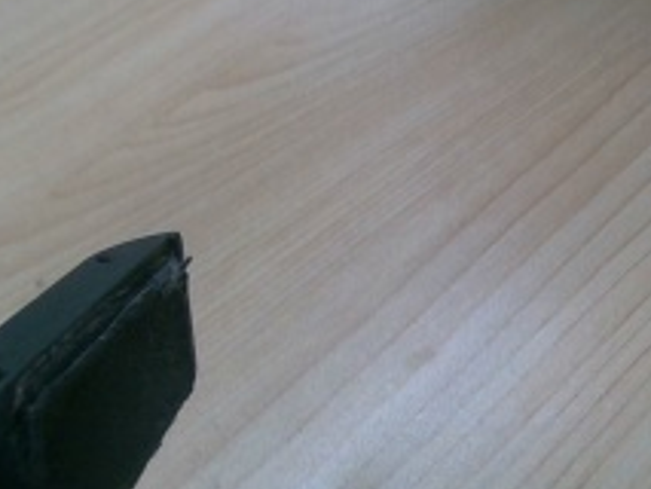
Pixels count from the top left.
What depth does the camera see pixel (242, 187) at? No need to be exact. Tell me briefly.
The depth is 22 cm.
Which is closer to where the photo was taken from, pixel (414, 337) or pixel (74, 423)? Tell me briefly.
Looks like pixel (74, 423).
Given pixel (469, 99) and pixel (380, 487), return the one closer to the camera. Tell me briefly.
Should be pixel (380, 487).
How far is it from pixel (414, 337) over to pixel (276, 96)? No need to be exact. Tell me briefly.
My estimate is 10 cm.
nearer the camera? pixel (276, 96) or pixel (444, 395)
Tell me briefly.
It looks like pixel (444, 395) is nearer.
